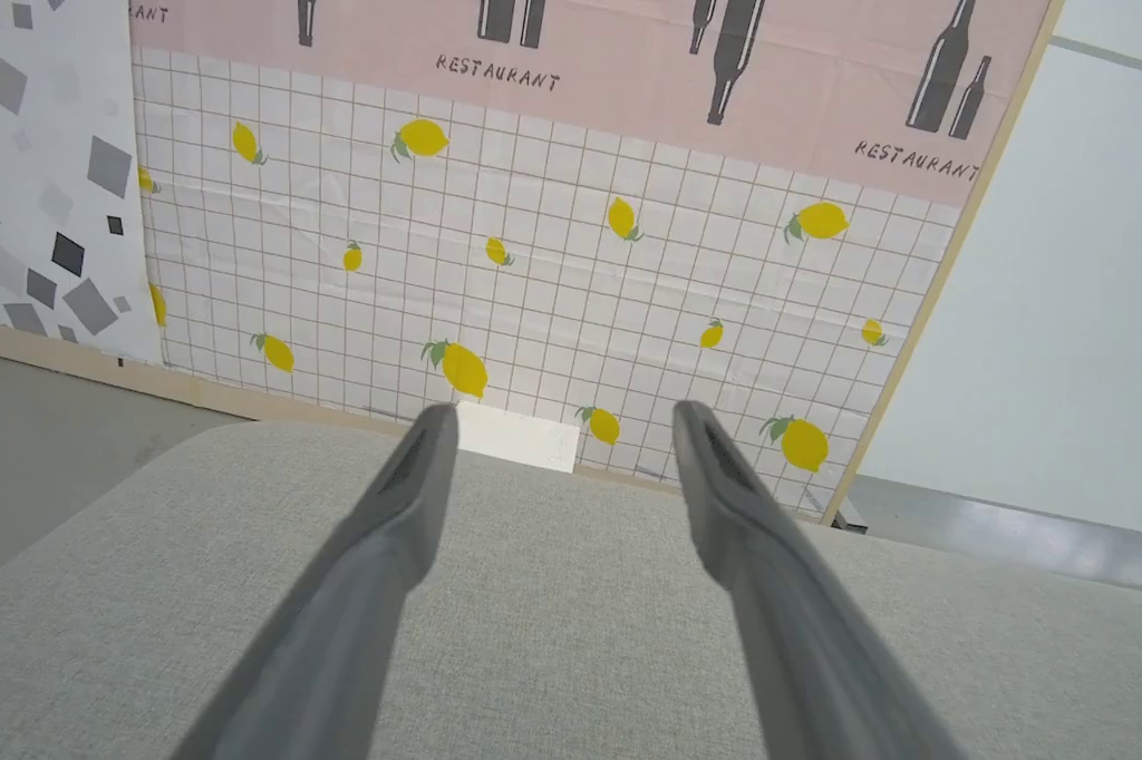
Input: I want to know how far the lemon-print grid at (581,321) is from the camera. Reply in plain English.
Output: The lemon-print grid at (581,321) lies at roughly 87.1 centimeters from the camera.
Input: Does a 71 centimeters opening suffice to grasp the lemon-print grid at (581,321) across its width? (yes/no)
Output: Yes.
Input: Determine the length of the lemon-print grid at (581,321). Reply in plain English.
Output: Tip to tip, the lemon-print grid at (581,321) measures about 120.4 centimeters.
